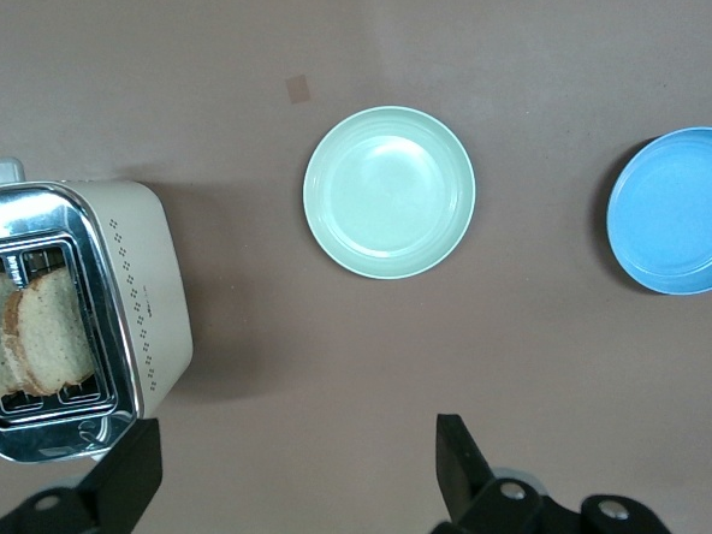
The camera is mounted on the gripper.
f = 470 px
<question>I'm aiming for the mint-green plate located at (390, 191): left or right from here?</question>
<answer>right</answer>
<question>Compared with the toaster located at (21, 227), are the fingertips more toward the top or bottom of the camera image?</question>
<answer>Bottom</answer>
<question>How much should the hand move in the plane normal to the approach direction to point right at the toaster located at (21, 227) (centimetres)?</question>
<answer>left: 24.8, then up: 6.1</answer>
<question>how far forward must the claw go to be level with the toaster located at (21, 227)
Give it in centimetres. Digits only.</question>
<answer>22.6</answer>
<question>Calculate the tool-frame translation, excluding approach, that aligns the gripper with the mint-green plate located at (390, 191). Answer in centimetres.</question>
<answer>right: 8.0, then up: 9.7</answer>
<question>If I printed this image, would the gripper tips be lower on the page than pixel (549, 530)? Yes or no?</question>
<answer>No</answer>
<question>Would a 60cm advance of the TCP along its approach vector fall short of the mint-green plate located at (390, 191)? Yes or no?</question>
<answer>No</answer>
